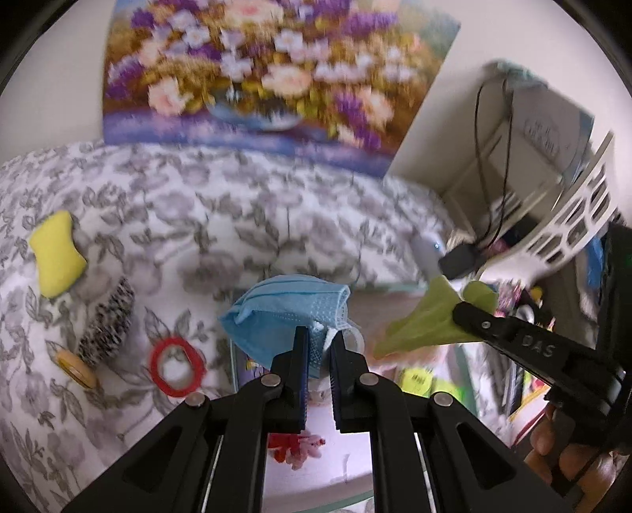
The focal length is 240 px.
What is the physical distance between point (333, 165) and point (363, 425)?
45.4 cm

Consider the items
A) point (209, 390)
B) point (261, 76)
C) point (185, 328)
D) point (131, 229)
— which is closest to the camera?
point (209, 390)

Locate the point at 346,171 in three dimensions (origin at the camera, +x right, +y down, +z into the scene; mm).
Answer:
(62, -198, 452)

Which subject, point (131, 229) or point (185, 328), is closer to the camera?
point (185, 328)

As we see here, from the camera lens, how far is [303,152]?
412 millimetres

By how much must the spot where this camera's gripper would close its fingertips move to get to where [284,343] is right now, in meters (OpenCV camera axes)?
(-0.014, 0.000, -0.018)

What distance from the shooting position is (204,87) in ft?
0.919

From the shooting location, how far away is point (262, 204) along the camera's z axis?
0.334 m

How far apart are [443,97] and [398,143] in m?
0.167

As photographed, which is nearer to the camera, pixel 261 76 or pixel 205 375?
pixel 205 375

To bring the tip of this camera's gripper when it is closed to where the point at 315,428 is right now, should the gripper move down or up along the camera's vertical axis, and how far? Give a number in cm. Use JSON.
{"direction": "down", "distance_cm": 12.3}

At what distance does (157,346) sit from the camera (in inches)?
7.39

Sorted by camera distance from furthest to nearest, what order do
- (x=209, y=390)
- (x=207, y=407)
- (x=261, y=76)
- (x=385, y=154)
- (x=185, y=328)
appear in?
(x=385, y=154) → (x=261, y=76) → (x=185, y=328) → (x=209, y=390) → (x=207, y=407)

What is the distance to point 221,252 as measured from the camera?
0.276 meters

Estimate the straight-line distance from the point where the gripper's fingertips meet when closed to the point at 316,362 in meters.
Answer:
0.022

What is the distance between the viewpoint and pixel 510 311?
0.438 meters

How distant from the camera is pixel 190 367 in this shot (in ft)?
0.660

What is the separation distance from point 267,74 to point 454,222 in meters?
0.514

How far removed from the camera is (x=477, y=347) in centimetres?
33.7

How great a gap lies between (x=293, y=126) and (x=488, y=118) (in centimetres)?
47.5

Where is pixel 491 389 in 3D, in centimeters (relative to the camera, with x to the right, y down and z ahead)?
(30.9, 20.6, 30.3)

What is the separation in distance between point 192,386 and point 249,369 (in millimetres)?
59

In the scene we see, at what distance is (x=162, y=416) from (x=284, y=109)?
457mm

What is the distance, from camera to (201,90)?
0.935 ft

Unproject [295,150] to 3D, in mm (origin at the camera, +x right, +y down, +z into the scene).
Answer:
(-36, -222, 407)

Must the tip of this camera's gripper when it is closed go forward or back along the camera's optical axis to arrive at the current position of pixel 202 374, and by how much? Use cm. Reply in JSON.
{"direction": "forward", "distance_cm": 6.3}
